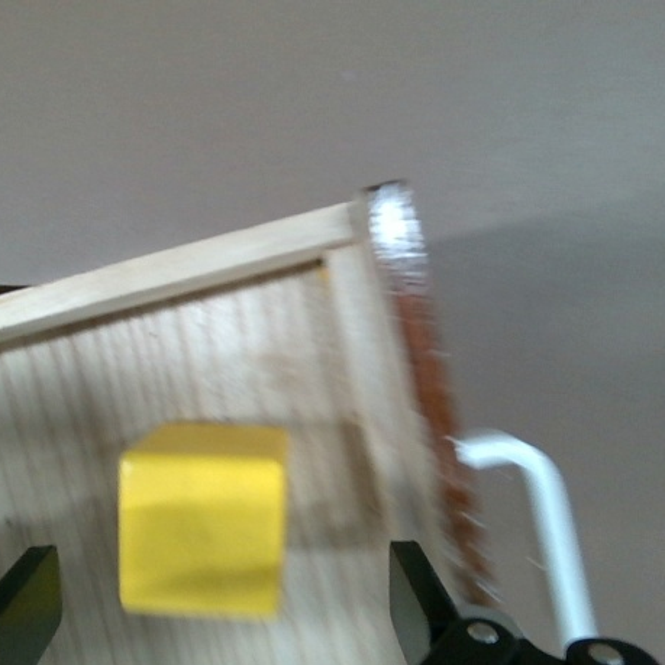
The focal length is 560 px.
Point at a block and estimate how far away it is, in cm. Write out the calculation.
Position in the image: (200, 519)
Opposite edges: (197, 616), (206, 423)
Apparent size = sqrt((206 - 197)^2 + (616 - 423)^2) = 193 px
Physical size: about 5.8 cm
Depth = focal length * physical size / apparent size = 560 * 5.8 / 193 = 16.8 cm
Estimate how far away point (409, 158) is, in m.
0.305
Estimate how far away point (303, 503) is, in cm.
19.4
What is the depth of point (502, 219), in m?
0.301
